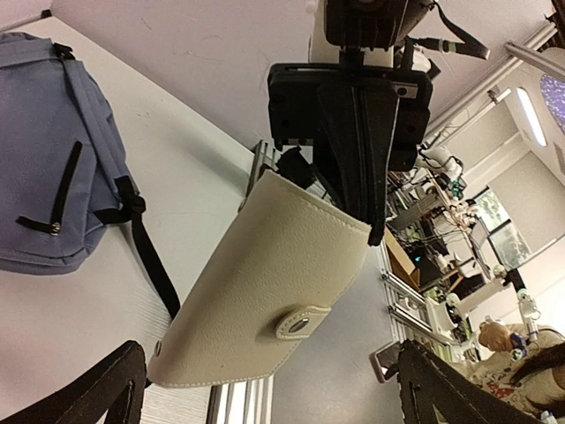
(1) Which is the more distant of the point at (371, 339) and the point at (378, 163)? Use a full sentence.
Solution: Given the point at (371, 339) and the point at (378, 163), the farther one from the lens is the point at (371, 339).
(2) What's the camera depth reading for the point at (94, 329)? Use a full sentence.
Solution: From the lens, the point at (94, 329) is about 303 millimetres away.
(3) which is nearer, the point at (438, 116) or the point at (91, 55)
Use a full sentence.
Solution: In this photo, of the point at (438, 116) and the point at (91, 55), the one closer to the camera is the point at (91, 55).
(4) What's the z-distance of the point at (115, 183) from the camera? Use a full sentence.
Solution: In camera coordinates, the point at (115, 183) has a depth of 411 millimetres.
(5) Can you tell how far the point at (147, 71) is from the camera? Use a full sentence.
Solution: Along the camera's viewing axis, the point at (147, 71) is 689 millimetres out.
